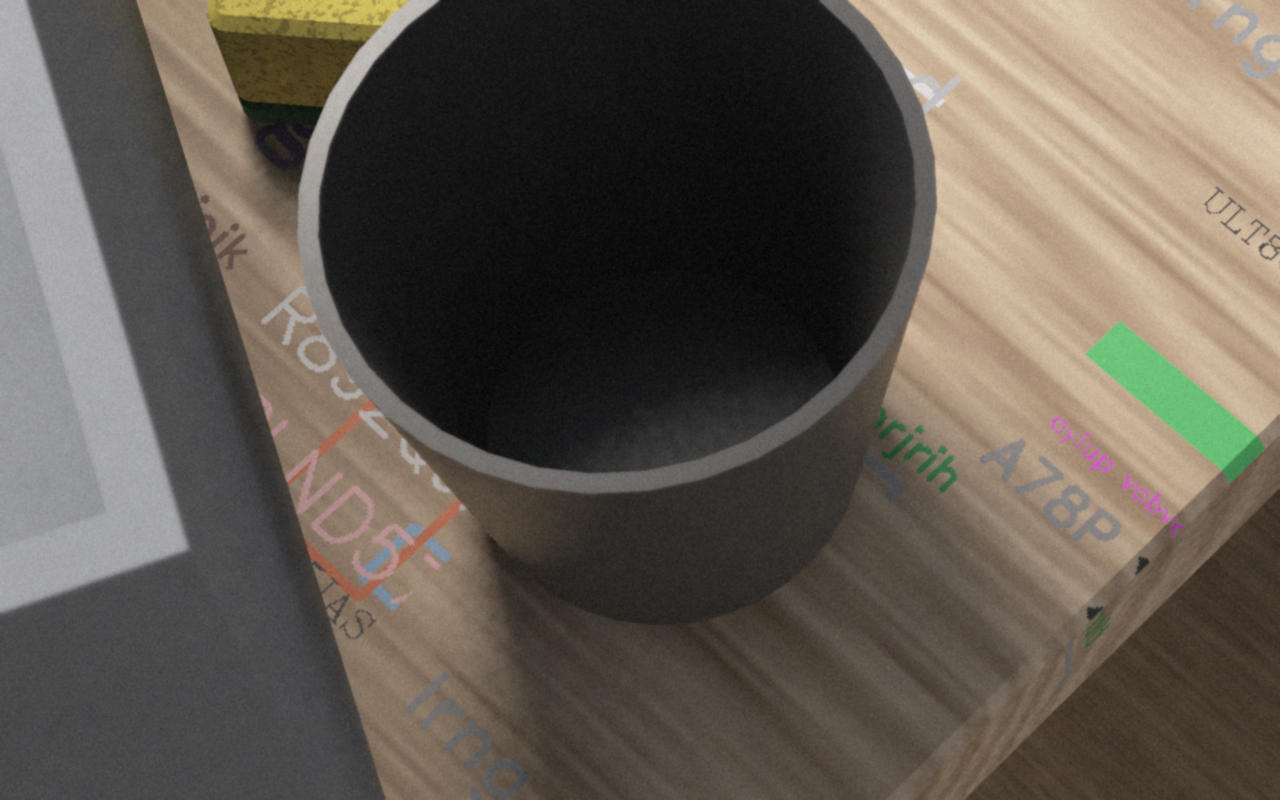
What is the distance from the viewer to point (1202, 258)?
61.9cm

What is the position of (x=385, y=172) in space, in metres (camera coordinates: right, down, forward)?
(-0.038, -0.034, 0.563)

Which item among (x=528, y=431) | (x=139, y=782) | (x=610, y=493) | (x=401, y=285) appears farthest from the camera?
(x=528, y=431)

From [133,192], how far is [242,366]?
0.421 feet

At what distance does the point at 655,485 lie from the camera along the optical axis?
0.518 m

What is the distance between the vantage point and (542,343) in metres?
0.620

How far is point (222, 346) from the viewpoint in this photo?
1.840 ft

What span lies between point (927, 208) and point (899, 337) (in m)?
0.019

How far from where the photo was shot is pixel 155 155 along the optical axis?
553mm

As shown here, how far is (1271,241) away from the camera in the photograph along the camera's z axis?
62.0 cm

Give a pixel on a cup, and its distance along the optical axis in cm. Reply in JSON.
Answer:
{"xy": [626, 276], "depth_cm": 62.3}

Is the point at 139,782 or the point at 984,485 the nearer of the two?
the point at 139,782

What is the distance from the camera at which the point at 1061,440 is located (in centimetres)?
60.8

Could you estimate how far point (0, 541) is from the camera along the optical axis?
615mm

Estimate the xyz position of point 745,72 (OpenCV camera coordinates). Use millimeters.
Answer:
(16, -50, 573)

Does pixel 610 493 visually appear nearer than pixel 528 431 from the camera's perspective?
Yes

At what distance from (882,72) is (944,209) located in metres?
0.089
